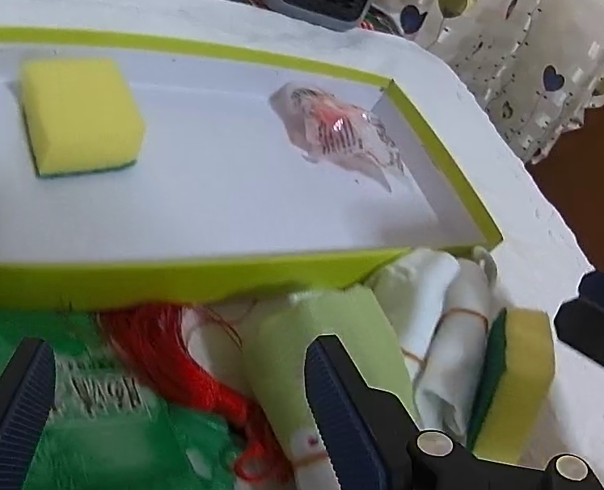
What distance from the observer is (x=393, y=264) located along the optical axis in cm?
22.4

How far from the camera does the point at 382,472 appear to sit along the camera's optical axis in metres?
0.078

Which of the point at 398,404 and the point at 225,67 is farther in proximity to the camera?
the point at 225,67

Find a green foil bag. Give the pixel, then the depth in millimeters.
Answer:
(97, 460), 124 millimeters

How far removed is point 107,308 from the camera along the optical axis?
0.550 ft

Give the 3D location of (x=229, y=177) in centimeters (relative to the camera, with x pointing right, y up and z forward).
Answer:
(-3.7, 3.5, 25.2)

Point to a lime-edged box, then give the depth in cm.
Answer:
(179, 270), 17.0 cm

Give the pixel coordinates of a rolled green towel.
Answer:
(285, 354)

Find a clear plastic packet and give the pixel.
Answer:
(340, 136)

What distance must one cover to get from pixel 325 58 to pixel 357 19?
0.102 meters

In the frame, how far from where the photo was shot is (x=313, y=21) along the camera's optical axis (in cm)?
45.8

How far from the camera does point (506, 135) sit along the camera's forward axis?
97.4 centimetres

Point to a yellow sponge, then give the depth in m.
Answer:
[80,117], 0.192 m

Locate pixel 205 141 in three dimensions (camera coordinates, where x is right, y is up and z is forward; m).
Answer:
(-0.051, 0.056, 0.260)

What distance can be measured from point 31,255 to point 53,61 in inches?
3.85

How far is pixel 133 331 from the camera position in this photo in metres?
0.165

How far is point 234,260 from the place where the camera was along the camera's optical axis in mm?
180

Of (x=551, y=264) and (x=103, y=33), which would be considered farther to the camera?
(x=551, y=264)

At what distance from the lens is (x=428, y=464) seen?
0.253 ft

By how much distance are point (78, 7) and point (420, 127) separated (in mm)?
257

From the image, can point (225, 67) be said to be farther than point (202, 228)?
Yes

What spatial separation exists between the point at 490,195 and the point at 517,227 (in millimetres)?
34
